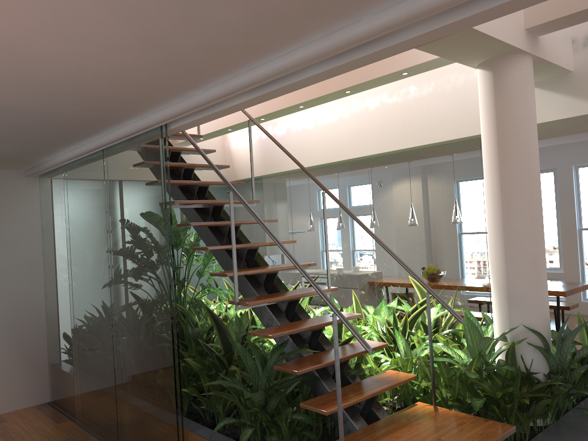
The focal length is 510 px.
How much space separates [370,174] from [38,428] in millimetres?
3807

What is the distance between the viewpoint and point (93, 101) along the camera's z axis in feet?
9.00

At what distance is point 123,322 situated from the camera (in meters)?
3.67

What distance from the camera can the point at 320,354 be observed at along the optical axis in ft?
9.87

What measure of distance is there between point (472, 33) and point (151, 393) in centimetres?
293

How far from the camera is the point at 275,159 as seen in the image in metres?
5.95

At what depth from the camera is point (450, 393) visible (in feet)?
10.2

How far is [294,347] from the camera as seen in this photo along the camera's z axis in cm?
305

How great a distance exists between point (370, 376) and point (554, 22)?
233cm

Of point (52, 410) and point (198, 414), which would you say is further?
point (52, 410)

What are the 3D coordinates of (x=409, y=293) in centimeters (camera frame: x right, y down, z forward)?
(109, 69, 480)

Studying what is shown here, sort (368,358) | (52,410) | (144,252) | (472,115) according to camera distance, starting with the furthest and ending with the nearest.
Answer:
(52,410), (472,115), (368,358), (144,252)

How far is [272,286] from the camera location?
137 inches

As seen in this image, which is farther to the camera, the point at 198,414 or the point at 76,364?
the point at 76,364

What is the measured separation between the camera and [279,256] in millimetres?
6185

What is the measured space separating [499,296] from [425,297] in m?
0.99

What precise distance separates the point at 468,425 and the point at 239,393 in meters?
1.32

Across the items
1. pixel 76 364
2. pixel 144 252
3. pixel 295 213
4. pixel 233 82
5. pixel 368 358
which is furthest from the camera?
pixel 295 213

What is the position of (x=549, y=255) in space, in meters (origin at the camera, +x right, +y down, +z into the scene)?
(4.18, 0.57, 8.35)

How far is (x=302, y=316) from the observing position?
3.30 meters

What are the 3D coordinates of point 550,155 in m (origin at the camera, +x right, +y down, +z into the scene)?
(4.14, -1.04, 8.20)

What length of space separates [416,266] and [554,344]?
155 cm

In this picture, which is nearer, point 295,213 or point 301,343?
point 301,343
